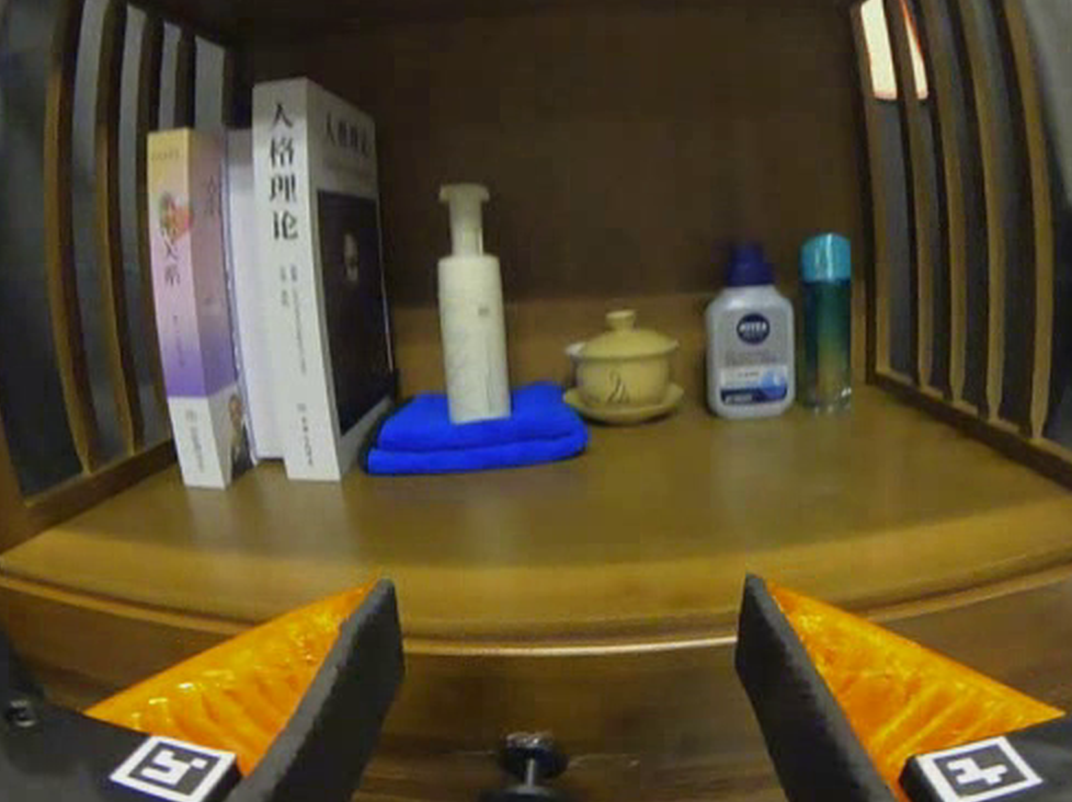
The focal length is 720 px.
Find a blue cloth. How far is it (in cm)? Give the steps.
Location: (536, 437)
Opposite edges: (372, 441), (579, 418)
Size in the image = sqrt((579 - 372)^2 + (441 - 418)^2) = 208 px
True size ≈ 12.7 cm
Distance from the camera = focal length * true size / size in the image = 720 * 12.7 / 208 = 44.0 cm
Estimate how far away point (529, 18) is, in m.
0.555
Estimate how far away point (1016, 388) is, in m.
0.362
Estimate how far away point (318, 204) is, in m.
0.401
